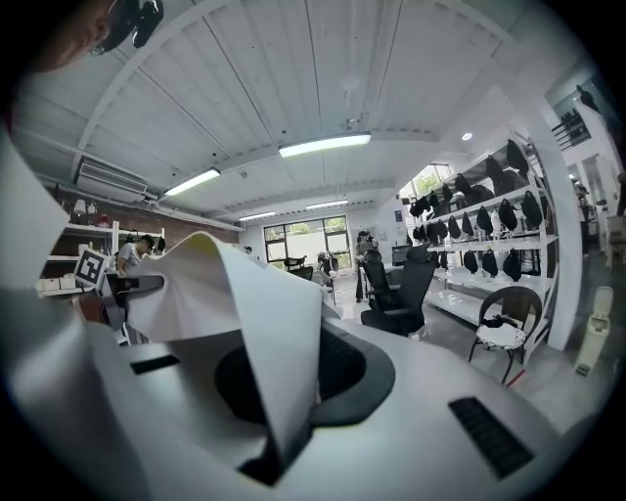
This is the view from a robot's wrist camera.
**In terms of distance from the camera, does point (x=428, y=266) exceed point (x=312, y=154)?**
Nope.

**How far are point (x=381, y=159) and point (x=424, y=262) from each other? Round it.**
2.3 m.

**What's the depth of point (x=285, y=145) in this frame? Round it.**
1.6 m.

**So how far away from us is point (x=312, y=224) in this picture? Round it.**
4.8 m.

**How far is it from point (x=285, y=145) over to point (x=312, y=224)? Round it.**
3.3 m.

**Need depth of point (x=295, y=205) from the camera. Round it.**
4.5 m.

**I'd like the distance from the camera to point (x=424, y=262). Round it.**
1.2 m.

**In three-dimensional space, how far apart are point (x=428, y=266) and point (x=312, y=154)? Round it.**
2.4 m.

